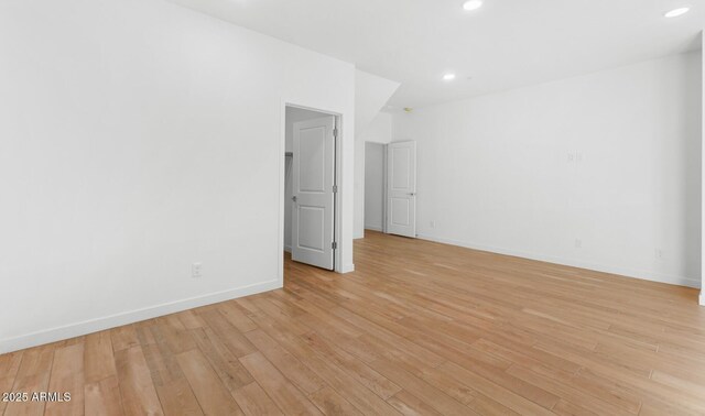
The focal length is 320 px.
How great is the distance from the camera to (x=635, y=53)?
13.0 feet

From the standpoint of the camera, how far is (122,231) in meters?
2.66

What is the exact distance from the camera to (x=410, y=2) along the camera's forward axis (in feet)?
9.35

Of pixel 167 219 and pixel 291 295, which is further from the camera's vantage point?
pixel 291 295

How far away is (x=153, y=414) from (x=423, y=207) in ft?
19.9

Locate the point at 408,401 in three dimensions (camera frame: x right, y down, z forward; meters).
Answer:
(0.30, 1.05, 1.76)

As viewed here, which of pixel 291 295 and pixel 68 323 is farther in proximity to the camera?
pixel 291 295

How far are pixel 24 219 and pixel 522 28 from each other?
4609 millimetres

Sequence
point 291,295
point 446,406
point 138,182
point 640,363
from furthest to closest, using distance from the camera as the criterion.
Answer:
1. point 291,295
2. point 138,182
3. point 640,363
4. point 446,406

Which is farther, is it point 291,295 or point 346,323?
point 291,295

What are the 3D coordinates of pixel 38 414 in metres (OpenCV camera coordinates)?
(-1.60, 1.05, 1.65)

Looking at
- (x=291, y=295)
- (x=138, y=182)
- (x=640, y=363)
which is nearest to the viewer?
(x=640, y=363)

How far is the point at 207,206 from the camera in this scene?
122 inches

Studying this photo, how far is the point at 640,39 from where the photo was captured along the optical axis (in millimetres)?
3559

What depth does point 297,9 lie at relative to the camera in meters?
2.95

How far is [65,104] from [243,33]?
1689 millimetres

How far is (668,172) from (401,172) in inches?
172

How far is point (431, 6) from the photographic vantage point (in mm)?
2900

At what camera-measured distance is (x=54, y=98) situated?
2.36 m

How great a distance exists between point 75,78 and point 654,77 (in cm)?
625

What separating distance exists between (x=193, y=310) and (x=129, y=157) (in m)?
1.46

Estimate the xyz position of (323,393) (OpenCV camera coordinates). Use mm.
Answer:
(-165, 1048, 1825)

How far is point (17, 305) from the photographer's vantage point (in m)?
2.27
